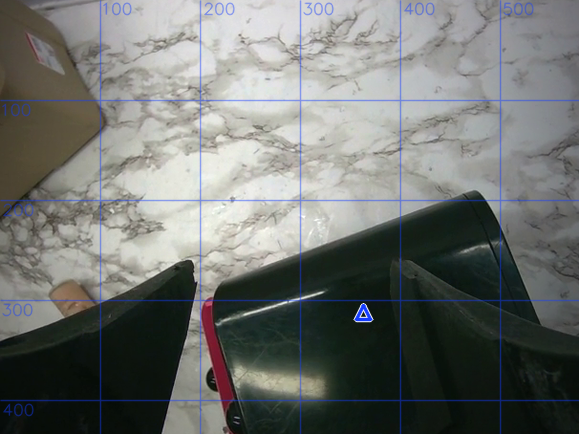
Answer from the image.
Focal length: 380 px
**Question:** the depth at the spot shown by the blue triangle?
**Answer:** 22 cm

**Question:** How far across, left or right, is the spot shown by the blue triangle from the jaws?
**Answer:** right by 4 cm

